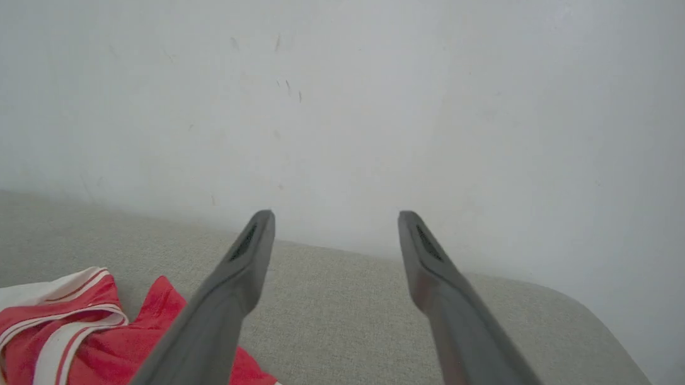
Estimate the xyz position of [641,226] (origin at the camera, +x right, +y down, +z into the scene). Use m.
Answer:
(0.457, 0.052, 0.465)

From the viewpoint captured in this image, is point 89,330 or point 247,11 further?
point 247,11

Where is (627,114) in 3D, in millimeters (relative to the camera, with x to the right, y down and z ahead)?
(381, -104, 400)

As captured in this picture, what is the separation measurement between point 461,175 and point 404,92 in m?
0.153

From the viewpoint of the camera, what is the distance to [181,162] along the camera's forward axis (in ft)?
1.715

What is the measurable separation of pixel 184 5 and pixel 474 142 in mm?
453

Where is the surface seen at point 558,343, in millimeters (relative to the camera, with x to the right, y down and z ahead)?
(237, 165, 341)

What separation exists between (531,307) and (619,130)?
0.884ft

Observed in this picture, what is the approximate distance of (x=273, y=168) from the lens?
1.659 feet

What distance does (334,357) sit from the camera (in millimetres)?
278

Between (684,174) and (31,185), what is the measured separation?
1129 millimetres

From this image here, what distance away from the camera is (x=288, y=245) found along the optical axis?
1.488ft

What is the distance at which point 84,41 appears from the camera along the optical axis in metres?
0.454

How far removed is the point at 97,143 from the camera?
0.531m

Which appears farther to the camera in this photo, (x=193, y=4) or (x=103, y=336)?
(x=193, y=4)

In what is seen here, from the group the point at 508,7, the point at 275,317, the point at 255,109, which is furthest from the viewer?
the point at 255,109

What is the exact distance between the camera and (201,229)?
463 mm

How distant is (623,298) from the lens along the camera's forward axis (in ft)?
1.714

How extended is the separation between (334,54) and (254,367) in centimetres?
37.5

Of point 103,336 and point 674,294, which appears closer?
point 103,336

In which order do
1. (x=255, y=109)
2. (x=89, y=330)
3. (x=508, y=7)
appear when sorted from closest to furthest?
1. (x=89, y=330)
2. (x=508, y=7)
3. (x=255, y=109)

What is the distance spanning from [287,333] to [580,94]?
46.1 centimetres

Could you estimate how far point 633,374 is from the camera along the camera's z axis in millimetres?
318
